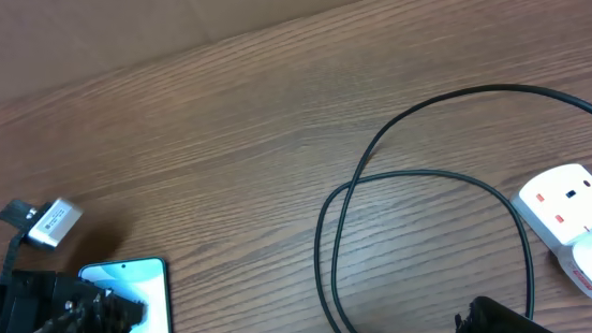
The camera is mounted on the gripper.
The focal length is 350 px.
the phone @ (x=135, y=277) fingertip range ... 0.312 m
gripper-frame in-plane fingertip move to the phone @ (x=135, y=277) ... 0.169 m left / 0.160 m down
